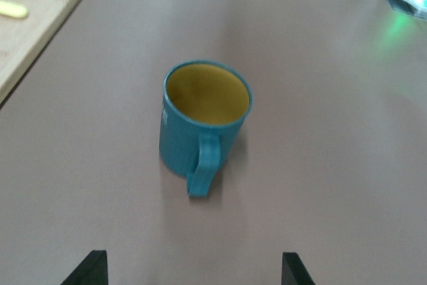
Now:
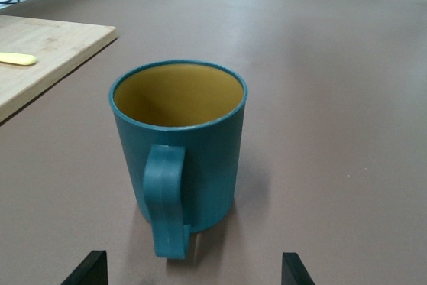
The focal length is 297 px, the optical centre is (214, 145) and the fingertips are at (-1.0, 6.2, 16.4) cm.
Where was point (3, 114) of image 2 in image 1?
[18, 74]
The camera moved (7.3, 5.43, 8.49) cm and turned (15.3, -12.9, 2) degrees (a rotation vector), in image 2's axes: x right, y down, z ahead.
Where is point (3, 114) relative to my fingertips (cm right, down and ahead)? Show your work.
Same point in image 1: (18, 74)
Lens distortion: small
Corrected for the turn = (18, 74) rotated by (-15.3, 12.9, -2) degrees = (105, 163)
Parallax in x = 105 - 3 = 102 px
Pixels from centre = 105 - 214 = -109 px
Depth = (focal length * move right - pixels from centre * move ahead) / parallax = (297 * 7.3 - (-109) * 8.49) / 102 = (2168.1 - (-925.41)) / 102 = 3093.51 / 102 = 30.3 cm
Right of the camera: about -21.8 cm
Down from the camera: about -3.2 cm
From the fingertips = (right, down, depth) - fingertips = (-21.8, -3.2, 30.3) - (-1.0, 6.2, 16.4) = (-20.8, -9.4, 13.9) cm
Would the fingertips close on that exact spot? no
